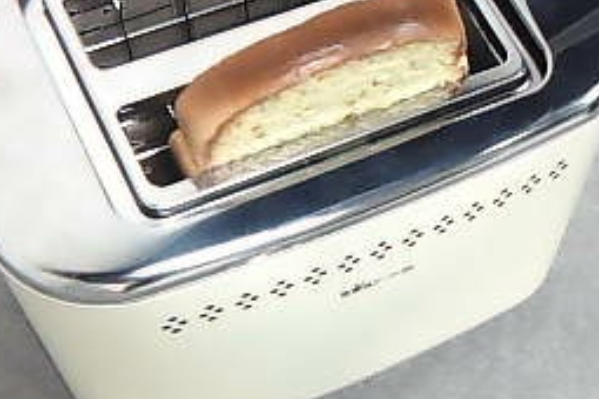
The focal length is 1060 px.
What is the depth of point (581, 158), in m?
0.43
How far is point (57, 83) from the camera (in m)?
0.37
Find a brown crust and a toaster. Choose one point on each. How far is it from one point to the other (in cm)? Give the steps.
Brown crust: at (395, 19), depth ≈ 35.5 cm
Toaster: at (196, 313), depth ≈ 37.4 cm
Offset across the image ≈ 12.0 cm
Depth offset = 37.4 − 35.5 = 1.9 cm
Total distance = √(offset across the image² + depth offset²) = √(12.0² + 1.9²) = 12.1 cm
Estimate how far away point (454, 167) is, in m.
0.38
